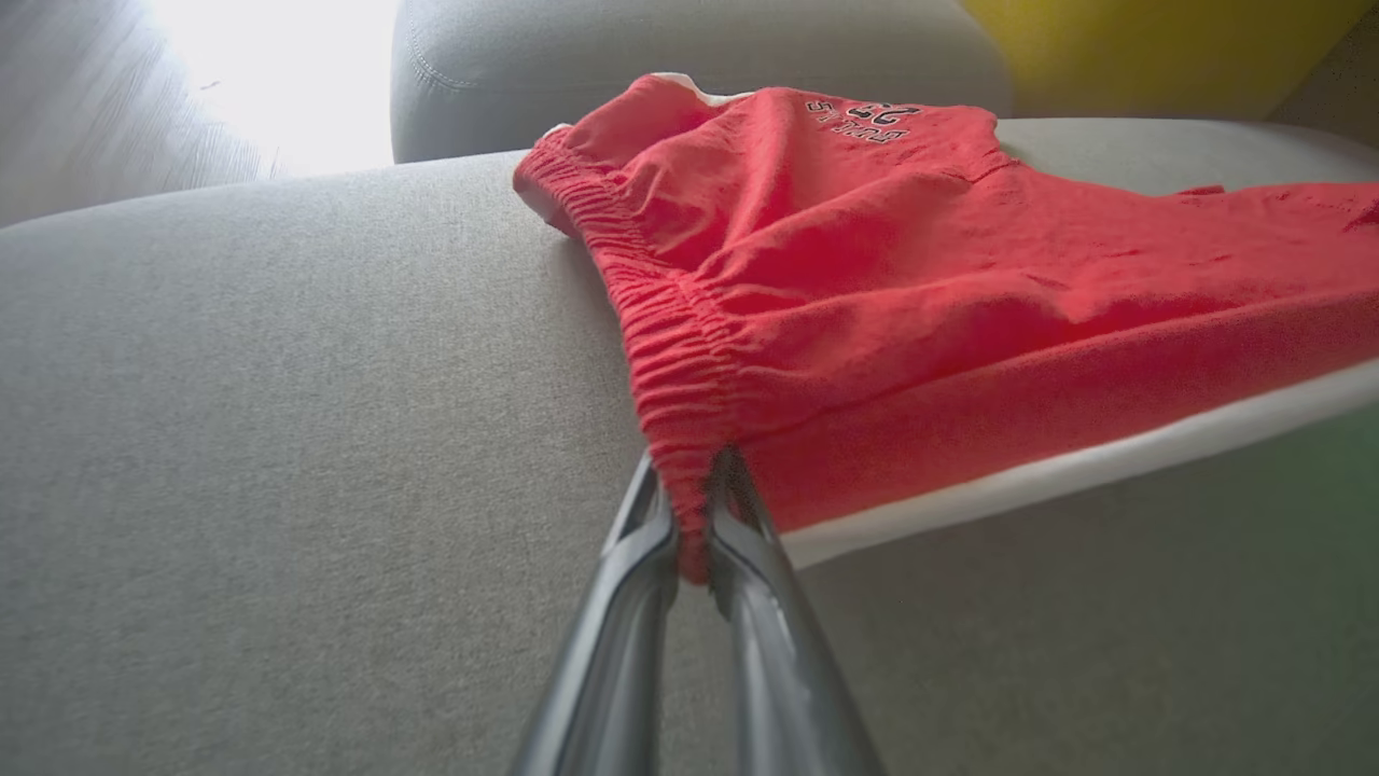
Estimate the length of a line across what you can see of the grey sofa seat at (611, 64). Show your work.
Actual size ~ 53.8 cm
Edge pixels: (392, 82), (985, 35)
Apparent size = sqrt((985 - 392)**2 + (82 - 35)**2) = 595 px
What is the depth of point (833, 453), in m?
0.121
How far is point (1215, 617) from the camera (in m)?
0.150
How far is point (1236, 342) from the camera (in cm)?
15.5
